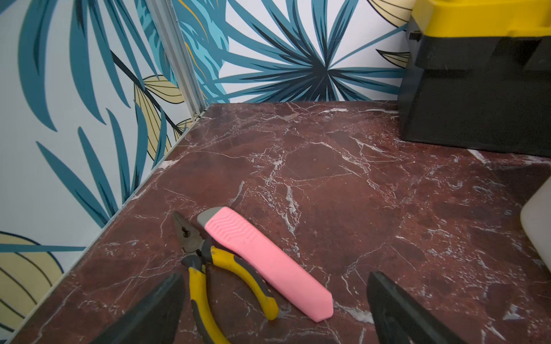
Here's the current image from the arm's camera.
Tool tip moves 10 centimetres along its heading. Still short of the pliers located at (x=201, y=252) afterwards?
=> no
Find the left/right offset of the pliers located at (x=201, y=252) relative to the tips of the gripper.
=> 3 inches left
